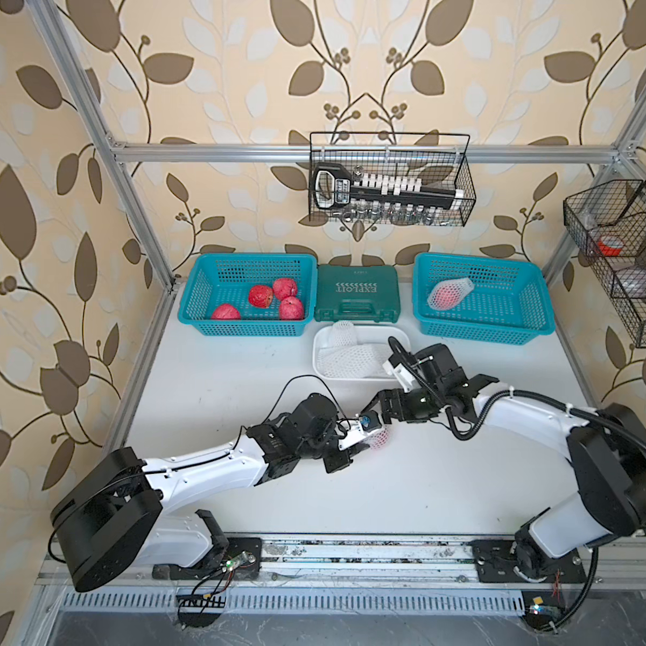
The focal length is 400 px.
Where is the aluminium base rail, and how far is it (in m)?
(243, 562), 0.741 m
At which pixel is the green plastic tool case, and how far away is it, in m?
(344, 293), 1.140 m
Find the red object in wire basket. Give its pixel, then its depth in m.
(610, 246), 0.823 m
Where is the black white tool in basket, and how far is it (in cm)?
(365, 195), 85.9 cm
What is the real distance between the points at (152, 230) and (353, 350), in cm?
68.2
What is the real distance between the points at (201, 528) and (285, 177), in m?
0.791
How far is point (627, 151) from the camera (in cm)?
90.5
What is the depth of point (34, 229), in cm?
73.4
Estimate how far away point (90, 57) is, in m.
0.808
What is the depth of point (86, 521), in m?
0.439
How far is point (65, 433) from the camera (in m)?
0.817
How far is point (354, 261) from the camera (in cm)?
121.9
